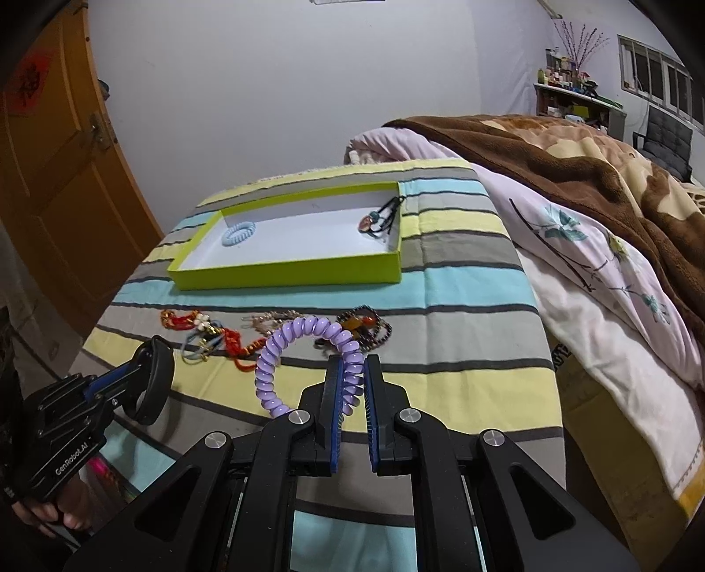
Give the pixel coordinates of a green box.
(291, 273)
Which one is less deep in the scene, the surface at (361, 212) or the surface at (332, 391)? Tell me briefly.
The surface at (332, 391) is closest.
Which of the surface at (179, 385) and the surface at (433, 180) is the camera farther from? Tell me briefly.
It's the surface at (433, 180).
